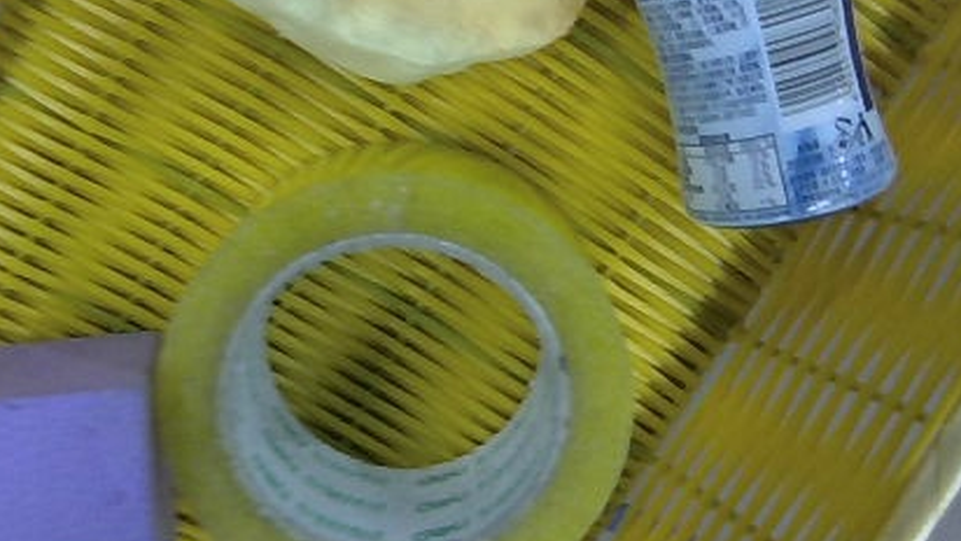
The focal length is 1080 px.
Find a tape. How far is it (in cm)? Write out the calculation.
Pixel: (353, 537)
Opposite edges: (212, 533), (582, 256)
Size in the image = √((582 − 212)² + (533 − 256)²) = 462 px
Actual size ≈ 10.8 cm
Depth = focal length × actual size ÷ size in the image = 1080 × 10.8 ÷ 462 = 25.2 cm
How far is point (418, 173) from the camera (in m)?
0.24
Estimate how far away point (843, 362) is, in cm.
26.6
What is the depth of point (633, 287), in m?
0.29
